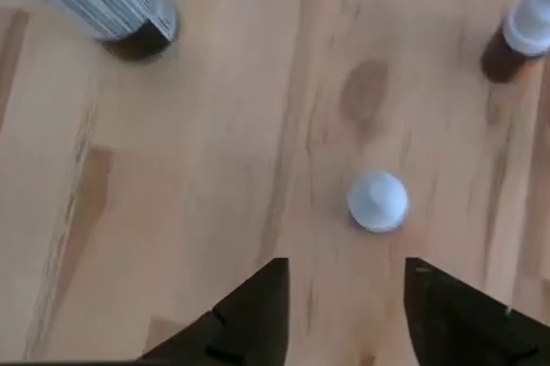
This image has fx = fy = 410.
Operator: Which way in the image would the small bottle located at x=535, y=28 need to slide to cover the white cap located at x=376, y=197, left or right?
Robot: Left
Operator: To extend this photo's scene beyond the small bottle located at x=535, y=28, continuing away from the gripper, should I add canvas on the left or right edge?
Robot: Right
